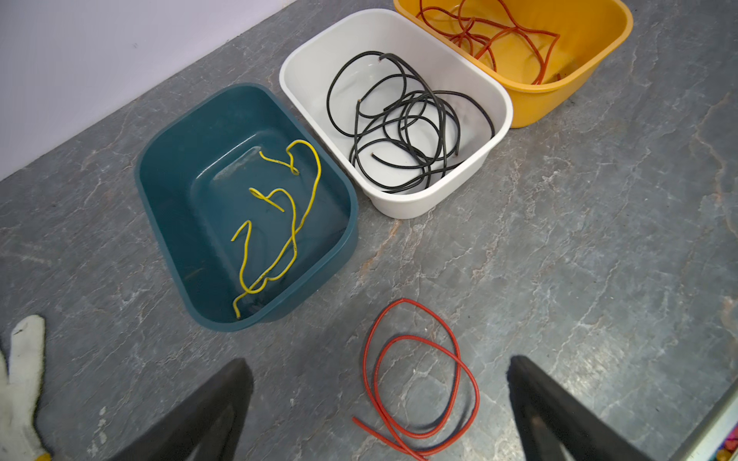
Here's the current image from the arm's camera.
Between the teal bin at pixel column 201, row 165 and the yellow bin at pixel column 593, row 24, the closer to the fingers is the teal bin.
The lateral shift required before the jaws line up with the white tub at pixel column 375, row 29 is 0.7cm right.
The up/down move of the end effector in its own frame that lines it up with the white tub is 15.0cm up.
